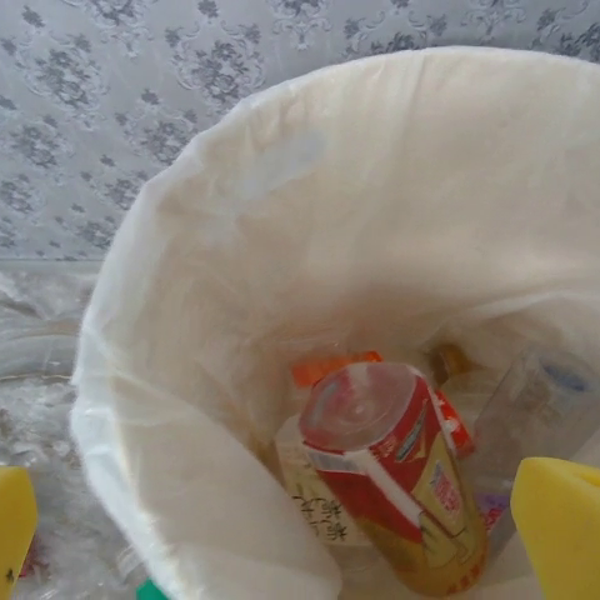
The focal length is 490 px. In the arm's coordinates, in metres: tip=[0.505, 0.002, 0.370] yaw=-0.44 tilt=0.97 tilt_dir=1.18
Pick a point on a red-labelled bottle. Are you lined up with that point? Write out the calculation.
Red-labelled bottle: at (398, 480)
Going straight down, the gripper lands at: (308, 560)
Gap right in the image: about 0.050 m
Gap up in the image: about 0.028 m
Image right, in the arm's axes = (cos(yaw), sin(yaw)) = (cos(-0.44), sin(-0.44)) = (0.905, -0.426)
Image up, in the arm's axes = (-sin(yaw), cos(yaw)) = (0.426, 0.905)
Move = gap right * image right + gap up * image up = 0.050 * (0.905, -0.426) + 0.028 * (0.426, 0.905) = (0.057, 0.004) m
New position = tip + move = (0.505, 0.002) + (0.057, 0.004) = (0.562, 0.006) m
Length of the move = sqrt(0.057^2 + 0.004^2) = 0.057 m
Lined up (within 0.02 m)? 0.057 >= 0.02, so no
